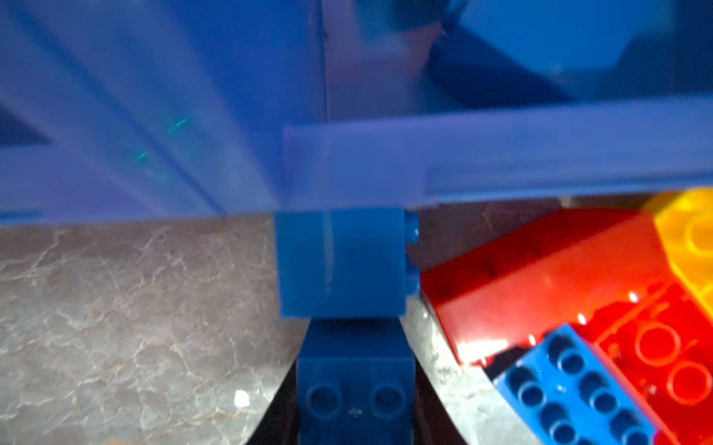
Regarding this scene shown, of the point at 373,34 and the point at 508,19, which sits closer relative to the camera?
the point at 508,19

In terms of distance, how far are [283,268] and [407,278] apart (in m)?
0.037

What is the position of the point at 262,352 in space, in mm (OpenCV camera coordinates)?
(-40, 55, 110)

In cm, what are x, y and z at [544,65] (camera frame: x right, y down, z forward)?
(4.8, -3.6, 6.2)

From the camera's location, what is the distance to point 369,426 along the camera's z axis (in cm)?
6.7

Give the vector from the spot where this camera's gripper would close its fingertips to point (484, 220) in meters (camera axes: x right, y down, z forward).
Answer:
(0.052, -0.050, 0.005)

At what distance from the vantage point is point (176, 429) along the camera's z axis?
11.5cm

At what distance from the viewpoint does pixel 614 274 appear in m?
0.070

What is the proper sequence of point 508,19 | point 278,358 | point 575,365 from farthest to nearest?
point 278,358 > point 575,365 > point 508,19

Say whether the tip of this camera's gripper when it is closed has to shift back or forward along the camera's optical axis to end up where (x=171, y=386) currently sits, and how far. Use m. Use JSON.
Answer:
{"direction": "forward", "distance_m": 0.019}

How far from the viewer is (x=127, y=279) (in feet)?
0.365

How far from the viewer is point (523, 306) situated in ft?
0.234

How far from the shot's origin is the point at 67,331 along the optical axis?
0.377 feet

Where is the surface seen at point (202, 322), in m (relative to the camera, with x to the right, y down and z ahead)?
(-0.067, 0.042, 0.111)

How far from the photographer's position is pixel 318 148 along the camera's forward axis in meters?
0.046

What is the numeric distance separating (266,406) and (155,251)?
0.081 metres

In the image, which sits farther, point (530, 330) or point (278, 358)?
point (278, 358)

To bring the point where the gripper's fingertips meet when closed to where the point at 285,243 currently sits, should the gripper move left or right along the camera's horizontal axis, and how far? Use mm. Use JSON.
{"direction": "left", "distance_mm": 20}

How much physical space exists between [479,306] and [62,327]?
17.8 cm

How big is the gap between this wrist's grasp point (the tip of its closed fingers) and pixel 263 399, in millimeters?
50

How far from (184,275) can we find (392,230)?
9.6cm

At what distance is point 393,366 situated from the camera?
66 millimetres

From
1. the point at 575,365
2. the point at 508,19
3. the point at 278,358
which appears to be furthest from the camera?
the point at 278,358

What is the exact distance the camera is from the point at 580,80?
0.204 ft

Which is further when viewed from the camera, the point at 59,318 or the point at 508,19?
the point at 59,318

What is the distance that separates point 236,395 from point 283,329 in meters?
0.037
